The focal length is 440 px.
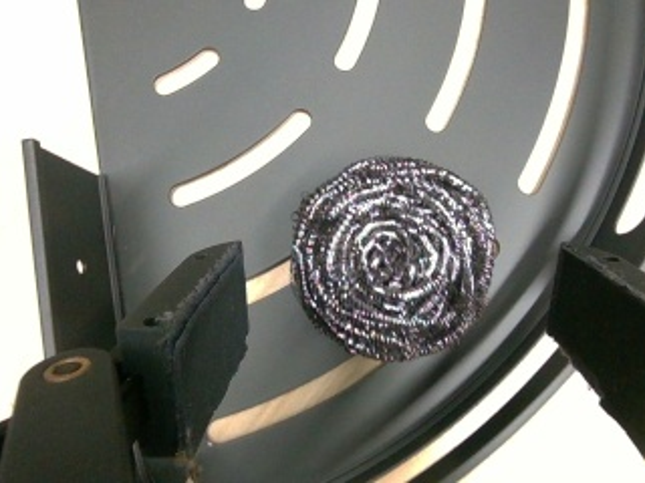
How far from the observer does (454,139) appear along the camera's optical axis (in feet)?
0.516

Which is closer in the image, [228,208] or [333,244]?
[333,244]

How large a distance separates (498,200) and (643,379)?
9.5 cm

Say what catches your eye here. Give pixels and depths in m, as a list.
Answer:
- steel wool scourer (394, 258): 0.112 m

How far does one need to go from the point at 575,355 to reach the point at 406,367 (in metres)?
0.069

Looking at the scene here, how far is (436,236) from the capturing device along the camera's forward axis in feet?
0.369

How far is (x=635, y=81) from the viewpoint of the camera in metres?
0.156

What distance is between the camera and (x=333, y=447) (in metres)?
0.147

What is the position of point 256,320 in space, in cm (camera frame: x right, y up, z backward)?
(-2.2, -2.7, -15.3)

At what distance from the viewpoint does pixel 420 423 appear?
0.480 feet

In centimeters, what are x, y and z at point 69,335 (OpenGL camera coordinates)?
(-6.9, -2.6, -12.6)

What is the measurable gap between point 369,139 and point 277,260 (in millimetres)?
55

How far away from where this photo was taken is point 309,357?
151mm

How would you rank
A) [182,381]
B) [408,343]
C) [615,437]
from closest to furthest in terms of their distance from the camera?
[182,381] → [408,343] → [615,437]

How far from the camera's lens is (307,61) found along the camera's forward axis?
16.3 cm

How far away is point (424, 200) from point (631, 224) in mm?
92

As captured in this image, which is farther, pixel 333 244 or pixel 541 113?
pixel 541 113

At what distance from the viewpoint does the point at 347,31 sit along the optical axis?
0.535ft
